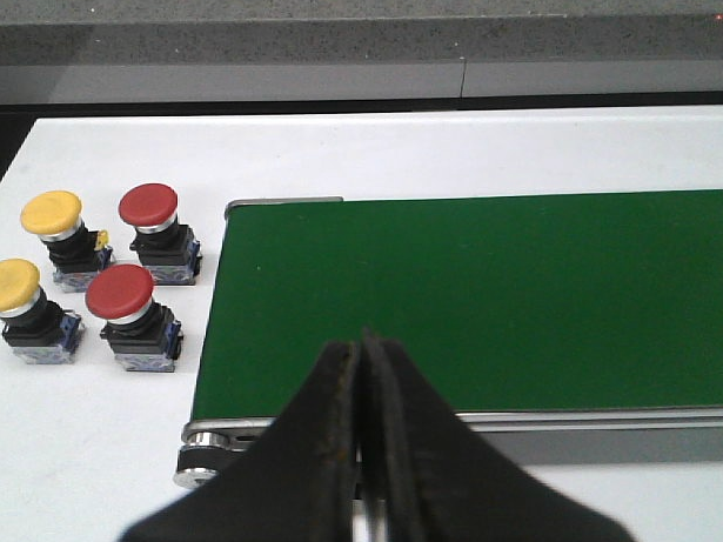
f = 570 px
[request] What is the depth value of the point at [421, 448], in mm? Reply in plain English.
[reply] The point at [421, 448] sits 76 mm from the camera.
[request] From this vantage point, how far off is the point at [192, 116], in mm? Reply in plain English.
[reply] Measured from the camera, the point at [192, 116] is 553 mm away.
[request] distance camera the point at [213, 359]
Measure in mm. Reply in plain English.
[reply] The photo places the point at [213, 359] at a depth of 313 mm.
[request] How far into the scene is the point at [163, 225], counting from the camera, in mm? Reply in plain English.
[reply] The distance between the lens and the point at [163, 225] is 380 mm.
